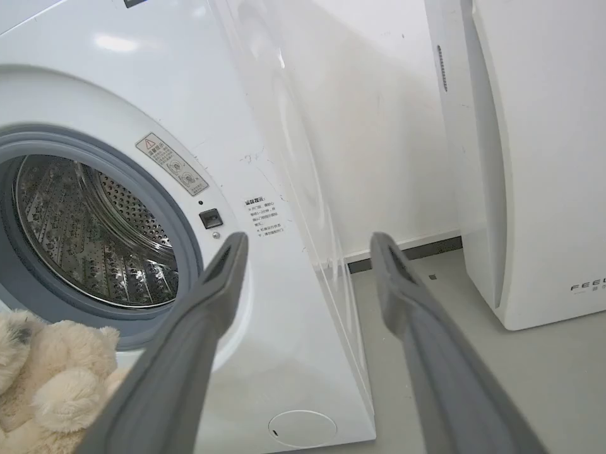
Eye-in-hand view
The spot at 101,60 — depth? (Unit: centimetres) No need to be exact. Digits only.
28

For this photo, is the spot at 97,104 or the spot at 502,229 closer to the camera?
spot at 97,104

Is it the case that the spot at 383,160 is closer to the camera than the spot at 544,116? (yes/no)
No

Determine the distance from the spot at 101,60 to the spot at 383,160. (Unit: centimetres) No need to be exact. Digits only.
68

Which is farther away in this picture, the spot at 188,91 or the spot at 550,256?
spot at 550,256

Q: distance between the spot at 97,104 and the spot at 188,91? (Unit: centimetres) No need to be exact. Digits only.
11

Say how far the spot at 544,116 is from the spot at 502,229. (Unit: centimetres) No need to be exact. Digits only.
21

